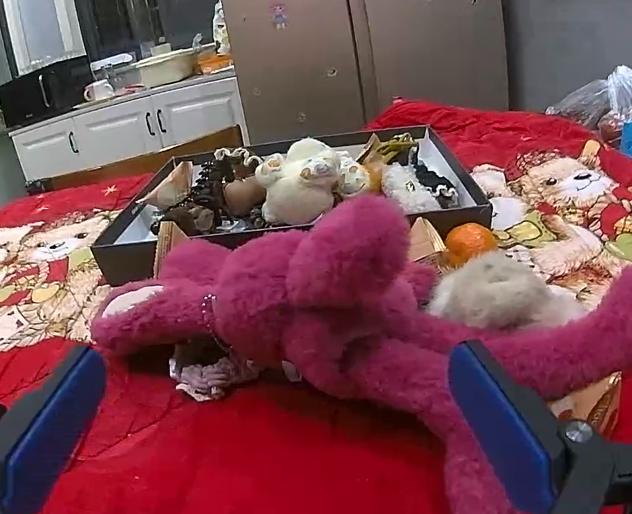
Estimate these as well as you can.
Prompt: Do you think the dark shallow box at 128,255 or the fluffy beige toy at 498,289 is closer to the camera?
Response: fluffy beige toy

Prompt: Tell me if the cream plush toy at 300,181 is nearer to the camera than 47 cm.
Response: Yes

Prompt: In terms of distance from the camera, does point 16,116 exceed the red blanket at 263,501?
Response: Yes

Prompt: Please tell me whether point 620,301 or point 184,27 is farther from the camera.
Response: point 184,27

